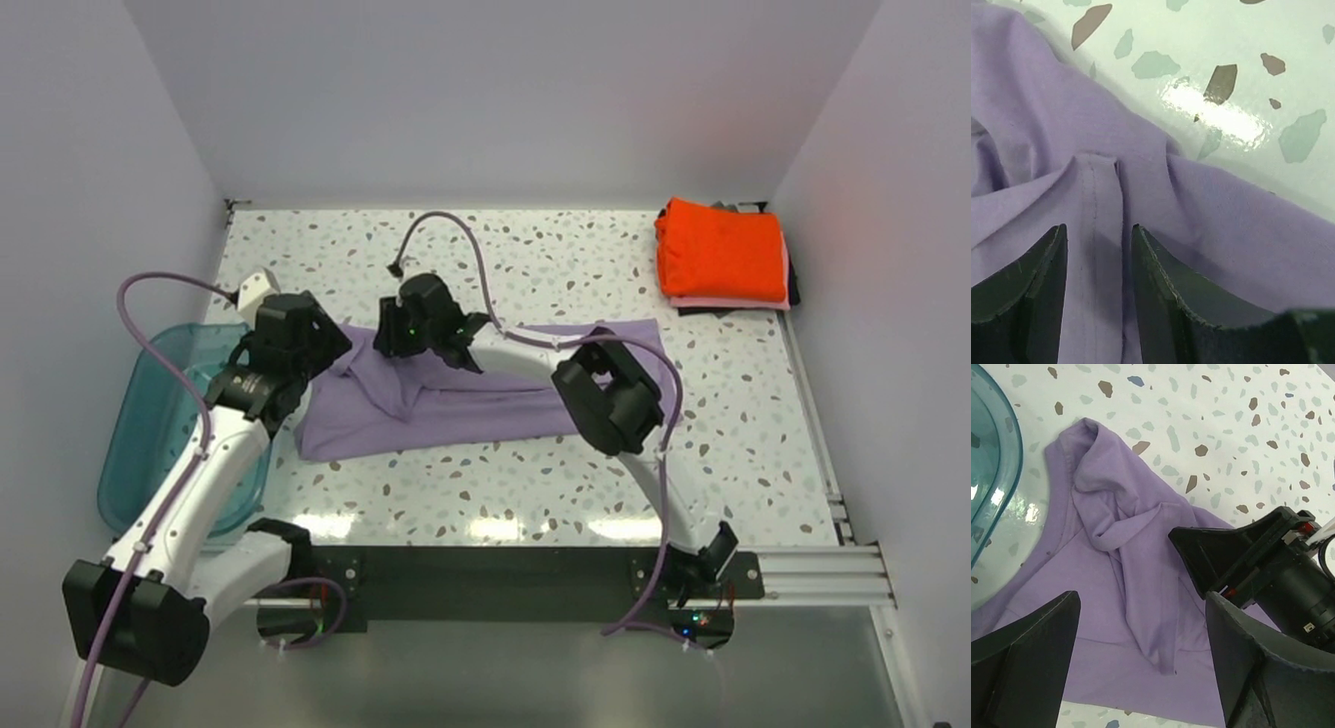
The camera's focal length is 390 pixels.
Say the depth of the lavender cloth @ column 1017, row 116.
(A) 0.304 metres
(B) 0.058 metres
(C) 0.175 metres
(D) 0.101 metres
C
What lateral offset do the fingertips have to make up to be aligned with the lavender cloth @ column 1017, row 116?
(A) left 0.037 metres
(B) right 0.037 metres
A
